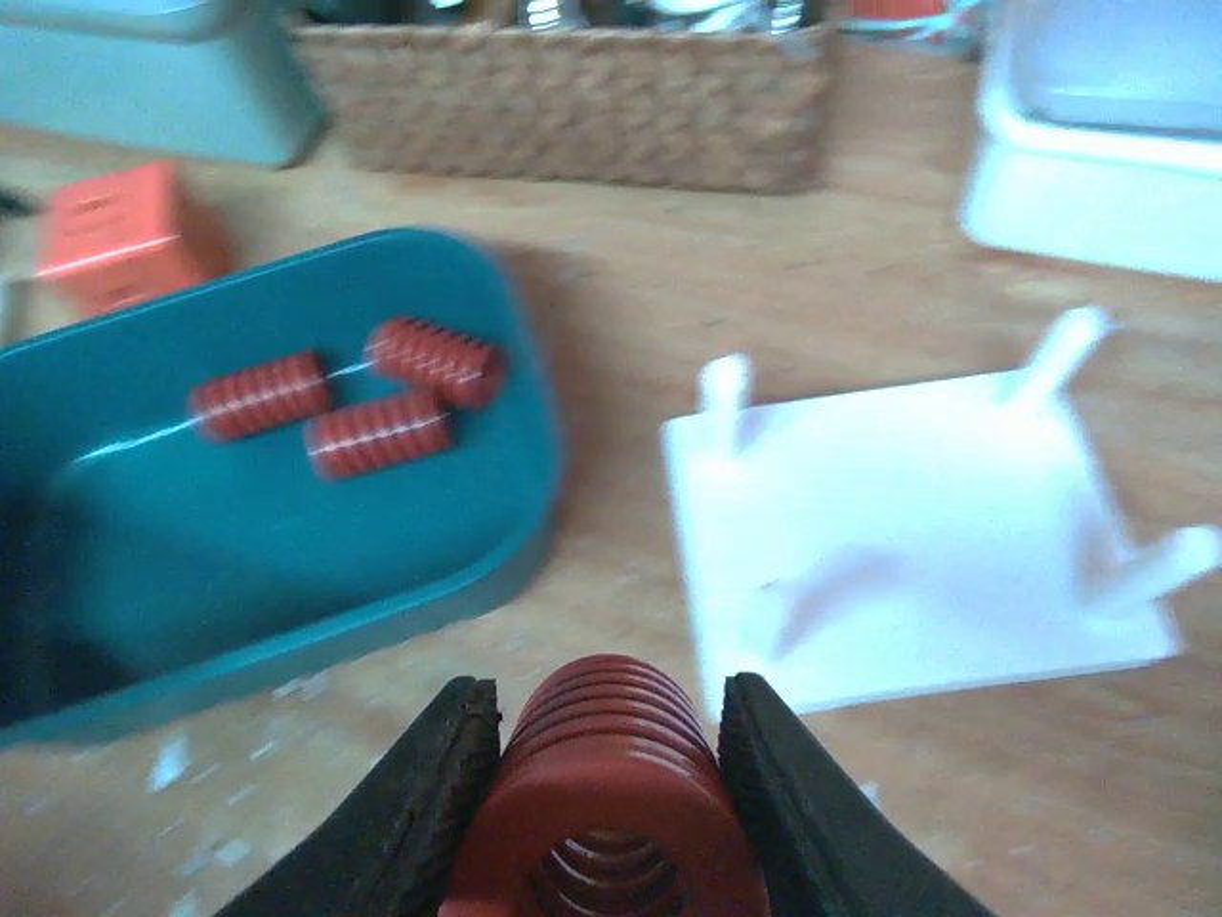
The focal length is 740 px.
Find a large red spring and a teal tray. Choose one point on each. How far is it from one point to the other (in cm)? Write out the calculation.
Large red spring: at (277, 392), depth ≈ 32.2 cm
Teal tray: at (184, 574), depth ≈ 31.1 cm
Gap in the image plane ≈ 8.5 cm
Depth gap = 32.2 - 31.1 = 1.1 cm
Distance = sqrt(gap in the image plane^2 + depth gap^2) = sqrt(8.5^2 + 1.1^2) = 8.6 cm
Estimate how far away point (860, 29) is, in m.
0.44
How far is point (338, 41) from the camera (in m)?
0.35
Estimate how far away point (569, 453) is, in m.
0.32
